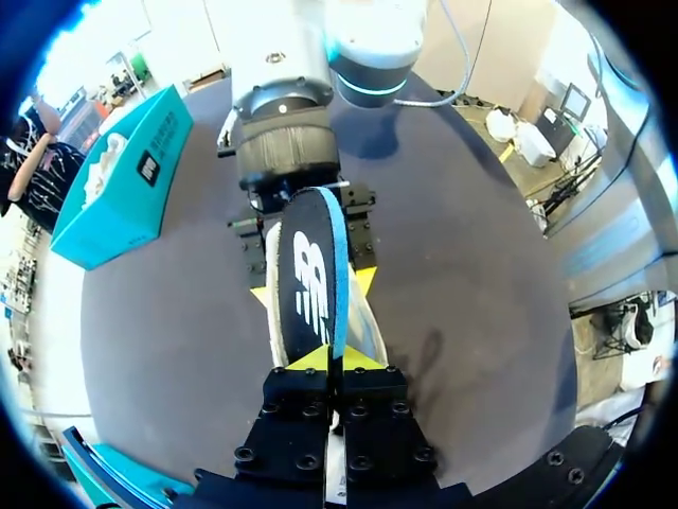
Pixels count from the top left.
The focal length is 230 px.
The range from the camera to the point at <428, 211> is 28.4 centimetres.
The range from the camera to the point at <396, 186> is 30.1 centimetres.
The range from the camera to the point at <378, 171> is 31.2 centimetres.
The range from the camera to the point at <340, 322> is 9.8 centimetres.
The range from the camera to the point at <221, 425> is 18.9 centimetres.
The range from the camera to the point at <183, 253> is 27.6 centimetres.
